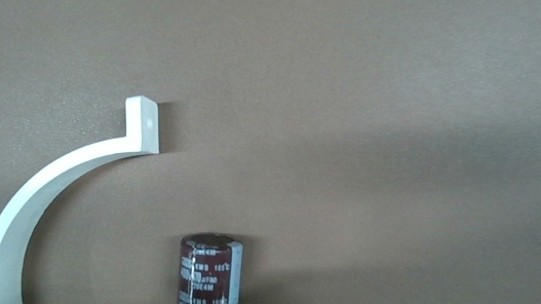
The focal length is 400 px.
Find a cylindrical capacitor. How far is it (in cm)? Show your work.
Pixel: (210, 257)
Edges: (179, 286), (238, 290)
Apparent size = sqrt((238 - 179)^2 + (290 - 286)^2) = 59 px
True size ≈ 2.8 cm
Depth = focal length * true size / apparent size = 400 * 2.8 / 59 = 19.0 cm
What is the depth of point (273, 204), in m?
0.20
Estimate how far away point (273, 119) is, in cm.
19.8
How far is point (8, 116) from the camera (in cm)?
20.3
